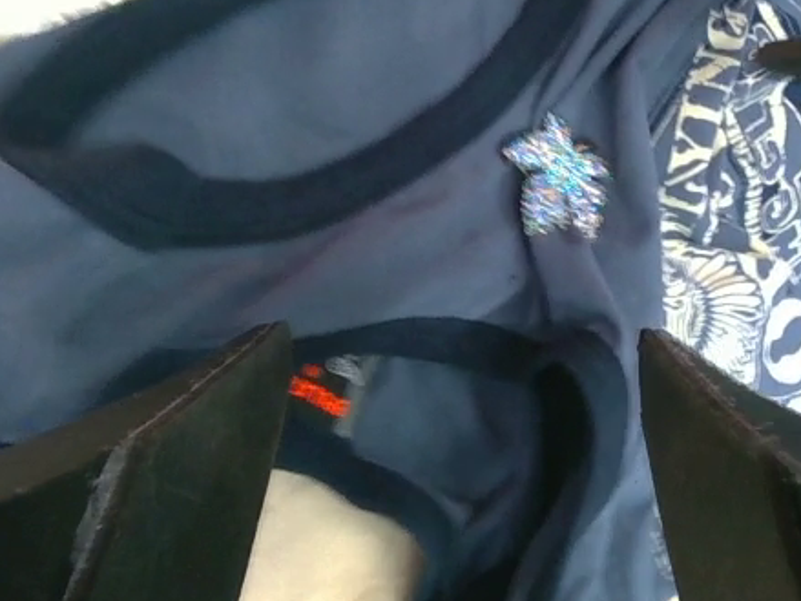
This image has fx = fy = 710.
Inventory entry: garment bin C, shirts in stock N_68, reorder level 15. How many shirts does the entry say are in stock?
N_68 shirts
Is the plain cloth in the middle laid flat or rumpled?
Rumpled, with loose folds
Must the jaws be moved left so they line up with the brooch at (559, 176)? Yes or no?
No
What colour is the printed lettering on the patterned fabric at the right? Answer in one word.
Cream
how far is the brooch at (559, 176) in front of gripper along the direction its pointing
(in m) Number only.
0.082
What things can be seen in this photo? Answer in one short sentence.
A dark blue garment with a label, a sparkly silver flower-shaped ornament, a printed fabric and two dark gripper fingers.
